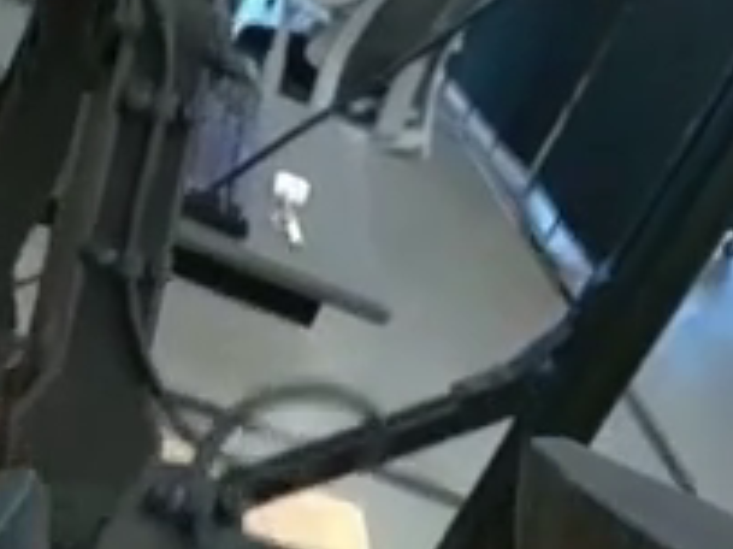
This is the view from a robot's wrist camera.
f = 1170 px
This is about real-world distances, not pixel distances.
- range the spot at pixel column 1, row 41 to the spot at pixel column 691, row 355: 3.721m
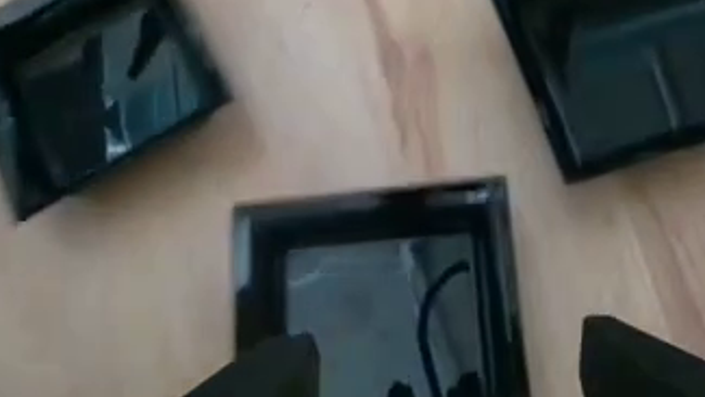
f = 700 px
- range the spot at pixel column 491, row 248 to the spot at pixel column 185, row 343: 0.076m
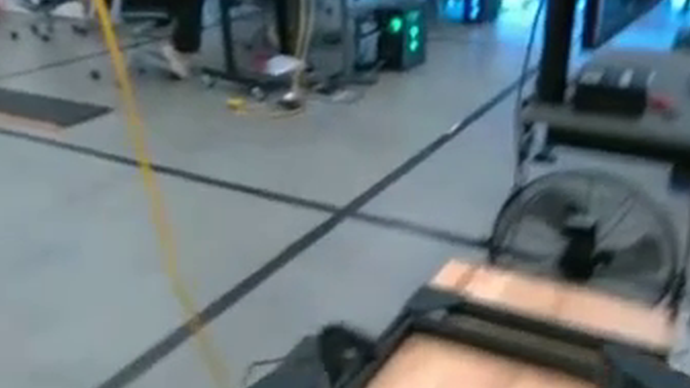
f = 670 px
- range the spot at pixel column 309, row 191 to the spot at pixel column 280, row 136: 0.770m
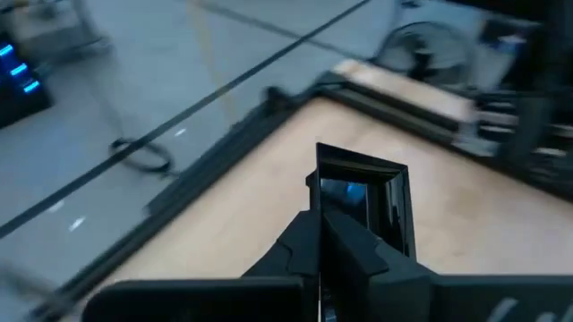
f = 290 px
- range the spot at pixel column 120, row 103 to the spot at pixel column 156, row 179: 0.787m
